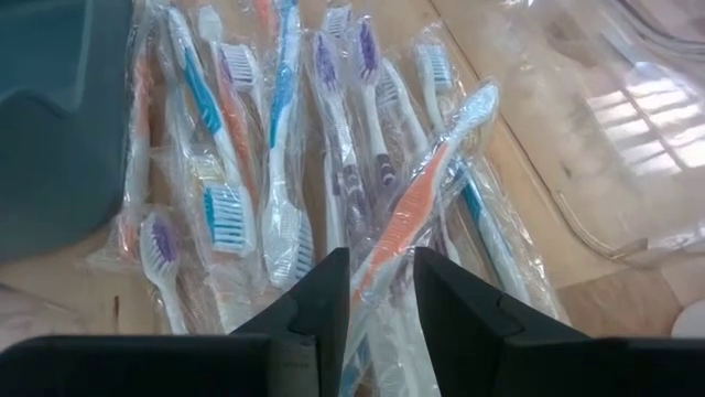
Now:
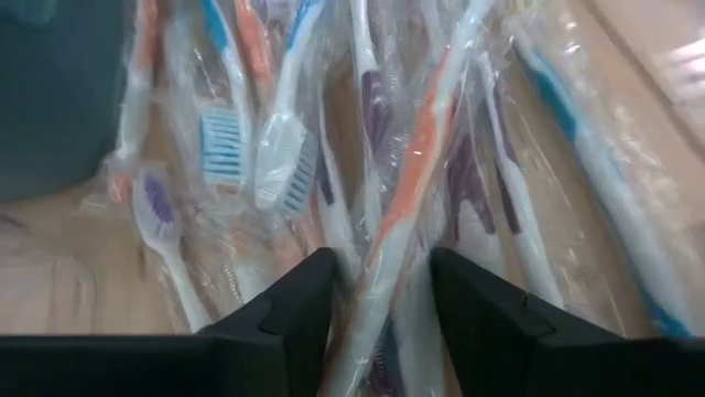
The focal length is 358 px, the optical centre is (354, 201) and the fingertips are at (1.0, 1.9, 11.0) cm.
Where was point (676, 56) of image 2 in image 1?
[556, 156]
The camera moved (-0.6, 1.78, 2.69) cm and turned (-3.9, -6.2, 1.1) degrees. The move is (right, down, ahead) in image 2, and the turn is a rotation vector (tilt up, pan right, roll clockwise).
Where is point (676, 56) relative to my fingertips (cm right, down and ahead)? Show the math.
In image 1: (556, 156)
Lens distortion: small
Corrected for the turn = (556, 156) rotated by (3.9, 6.2, -1.1) degrees = (612, 122)
Parallax in y = 122 - 56 = 66 px
Pixels from centre = 122 - 201 = -79 px
Depth = (focal length · move down - pixels from centre · move ahead) / parallax = (358 · 1.78 - (-79) · 2.69) / 66 = (637.24 - (-212.51)) / 66 = 849.75 / 66 = 12.9 cm
Right of the camera ≈ 11.8 cm
Down from the camera ≈ -5.3 cm
From the fingertips = (right, down, depth) - fingertips = (11.8, -5.3, 12.9) - (1.0, 1.9, 11.0) = (10.8, -7.2, 1.9) cm
Would the fingertips close on that exact spot? no
